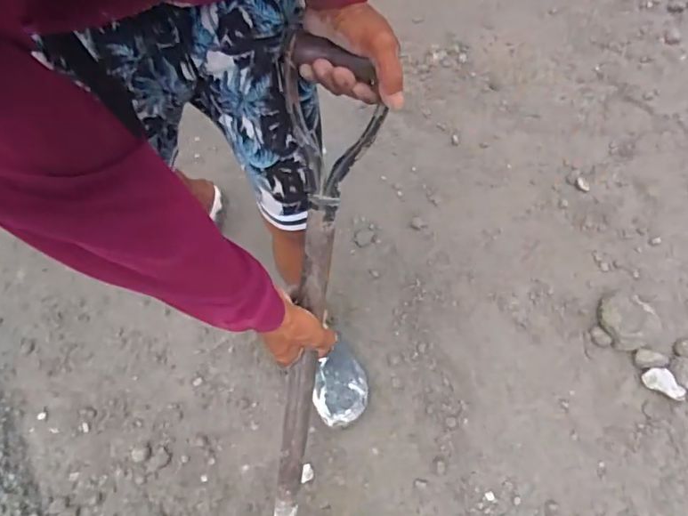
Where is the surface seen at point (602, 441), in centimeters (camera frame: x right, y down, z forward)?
(51.1, 36.4, 103.8)

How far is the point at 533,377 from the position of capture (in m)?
1.085

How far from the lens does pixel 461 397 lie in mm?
1072

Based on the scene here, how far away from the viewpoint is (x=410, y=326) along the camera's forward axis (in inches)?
44.76

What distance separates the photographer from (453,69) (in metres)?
1.583

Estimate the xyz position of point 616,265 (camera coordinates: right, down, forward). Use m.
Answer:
(0.623, 0.017, 1.200)

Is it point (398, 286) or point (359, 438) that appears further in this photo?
point (398, 286)

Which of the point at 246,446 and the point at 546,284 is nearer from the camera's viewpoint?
the point at 246,446

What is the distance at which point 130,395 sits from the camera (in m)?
1.117

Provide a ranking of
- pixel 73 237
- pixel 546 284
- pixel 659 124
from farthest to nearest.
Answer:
pixel 659 124 → pixel 546 284 → pixel 73 237

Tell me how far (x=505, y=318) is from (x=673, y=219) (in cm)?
51.5

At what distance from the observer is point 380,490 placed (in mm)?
1001

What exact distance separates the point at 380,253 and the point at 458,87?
0.638 metres

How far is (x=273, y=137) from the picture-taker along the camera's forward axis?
615 millimetres

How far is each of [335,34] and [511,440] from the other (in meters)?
0.853

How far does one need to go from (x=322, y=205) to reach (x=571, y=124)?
44.97 inches

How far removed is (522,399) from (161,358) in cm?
76.9

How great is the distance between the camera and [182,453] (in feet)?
3.439

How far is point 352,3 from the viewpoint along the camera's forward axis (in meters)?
0.493

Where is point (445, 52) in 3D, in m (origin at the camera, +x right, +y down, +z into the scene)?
(0.312, -0.633, 1.612)

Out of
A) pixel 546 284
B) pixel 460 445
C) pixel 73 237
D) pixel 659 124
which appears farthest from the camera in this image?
pixel 659 124

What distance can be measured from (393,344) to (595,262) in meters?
0.513

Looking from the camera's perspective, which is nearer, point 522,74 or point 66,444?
point 66,444
